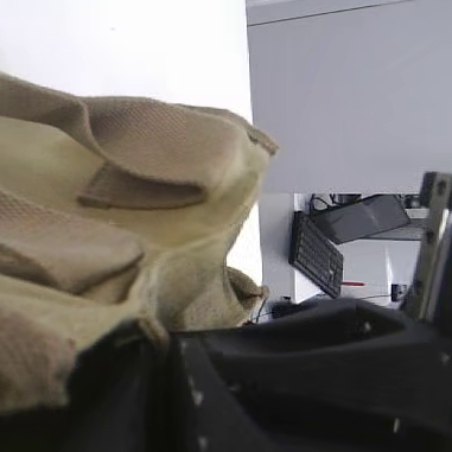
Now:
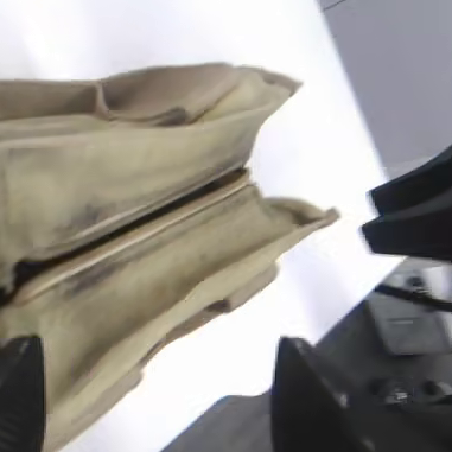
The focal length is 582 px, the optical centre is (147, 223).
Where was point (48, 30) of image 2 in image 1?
[11, 14]
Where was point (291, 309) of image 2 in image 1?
hidden
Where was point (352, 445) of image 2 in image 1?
on the gripper
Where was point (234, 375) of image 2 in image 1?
hidden
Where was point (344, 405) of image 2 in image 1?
on the gripper
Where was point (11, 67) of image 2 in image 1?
out of view
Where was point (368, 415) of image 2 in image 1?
on the gripper
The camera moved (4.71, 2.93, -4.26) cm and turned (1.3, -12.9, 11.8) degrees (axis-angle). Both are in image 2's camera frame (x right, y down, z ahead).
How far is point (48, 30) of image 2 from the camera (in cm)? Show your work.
In image 1: (11, 14)
Lens distortion: small
Without the rotation = (11, 14) rotated by (-1.3, 12.9, -11.8) degrees = (107, 53)
Disparity in x = 107 - 48 = 59 px
Pixels from centre = 107 - 147 = -40 px
Depth = (focal length * move right - pixels from centre * move ahead) / disparity = (582 * 4.71 - (-40) * (-4.26)) / 59 = (2741.22 - 170.4) / 59 = 2570.82 / 59 = 43.6 cm
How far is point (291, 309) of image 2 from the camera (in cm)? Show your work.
In image 1: hidden, so can't triangulate
Depth ~ 59.1 cm
